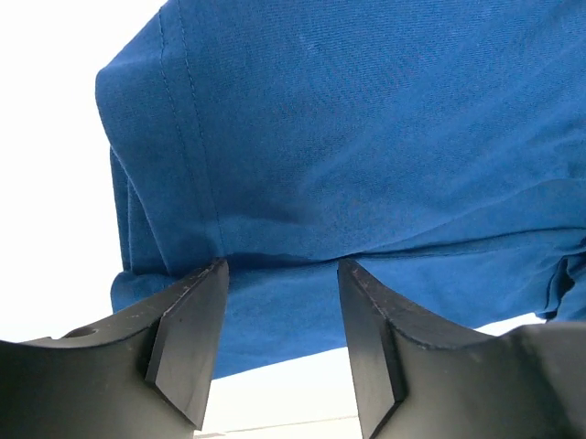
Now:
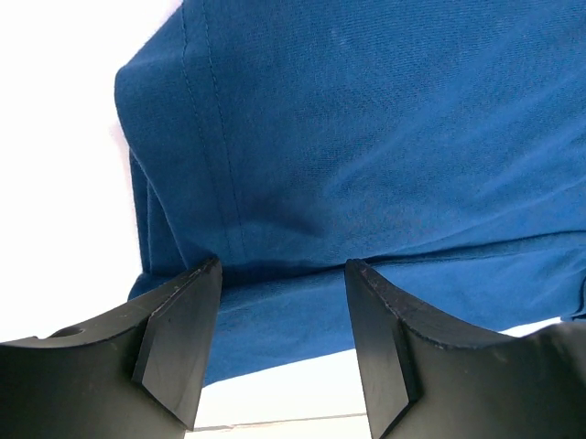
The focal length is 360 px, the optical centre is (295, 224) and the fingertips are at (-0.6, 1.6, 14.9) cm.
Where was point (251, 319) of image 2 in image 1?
[233, 316]
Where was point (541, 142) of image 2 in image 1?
[500, 143]
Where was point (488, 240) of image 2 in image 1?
[458, 238]
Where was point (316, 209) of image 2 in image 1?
[293, 206]
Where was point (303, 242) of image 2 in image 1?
[281, 239]
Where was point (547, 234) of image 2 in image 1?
[514, 232]
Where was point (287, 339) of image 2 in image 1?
[268, 337]
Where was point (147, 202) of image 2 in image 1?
[128, 201]
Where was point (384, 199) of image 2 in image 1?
[356, 198]
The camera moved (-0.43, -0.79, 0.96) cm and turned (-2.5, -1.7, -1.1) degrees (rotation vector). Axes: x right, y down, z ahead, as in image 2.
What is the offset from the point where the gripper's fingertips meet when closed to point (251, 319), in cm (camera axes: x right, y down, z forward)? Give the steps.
In image 1: (233, 316)
Lens distortion: small
With the camera's turn undone = (233, 316) rotated by (2.5, 1.7, 1.1) degrees = (243, 298)
Disparity in y = 298 − 319 = -21 px
Pixels from centre = 298 − 224 = 74 px
Depth = (focal length × move down − pixels from centre × move ahead) / disparity = (360 × (-0.79) − 74 × 0.96) / (-21) = (-284.4 − 71.04) / (-21) = -355.44 / (-21) = 16.9 cm
Right of the camera = (x − centre x) × depth / focal length = (251 − 295) × 16.9 / 360 = -2.1 cm
Down from the camera = (y − centre y) × depth / focal length = (319 − 224) × 16.9 / 360 = 4.5 cm
From the fingertips = (right, down, depth) − fingertips = (-2.1, 4.5, 16.9) − (-0.6, 1.6, 14.9) = (-1.5, 2.9, 2.0) cm
Is that point where the fingertips would close? no
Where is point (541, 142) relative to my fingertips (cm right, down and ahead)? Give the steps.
In image 1: (500, 143)
Lens distortion: small
With the camera's turn undone = (500, 143) rotated by (2.5, 1.7, 1.1) degrees = (518, 129)
Disparity in x = 518 − 541 = -23 px
Pixels from centre = 518 − 295 = 223 px
Depth = (focal length × move right − pixels from centre × move ahead) / disparity = (360 × (-0.43) − 223 × 0.96) / (-23) = (-154.8 − 214.08) / (-23) = -368.88 / (-23) = 16.0 cm
Right of the camera ≈ 11.1 cm
Down from the camera ≈ -3.7 cm
From the fingertips = (right, down, depth) − fingertips = (11.1, -3.7, 16.0) − (-0.6, 1.6, 14.9) = (11.7, -5.3, 1.1) cm
Is that point where the fingertips would close? no
